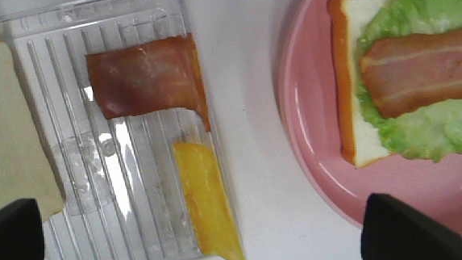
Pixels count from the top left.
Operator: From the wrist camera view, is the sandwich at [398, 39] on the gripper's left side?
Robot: Nope.
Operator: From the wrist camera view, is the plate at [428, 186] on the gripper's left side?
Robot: Nope.
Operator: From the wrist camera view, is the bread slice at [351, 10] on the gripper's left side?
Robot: Nope.
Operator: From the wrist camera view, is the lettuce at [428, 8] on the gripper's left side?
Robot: Nope.
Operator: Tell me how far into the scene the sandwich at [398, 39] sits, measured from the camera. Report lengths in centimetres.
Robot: 24.0 centimetres.
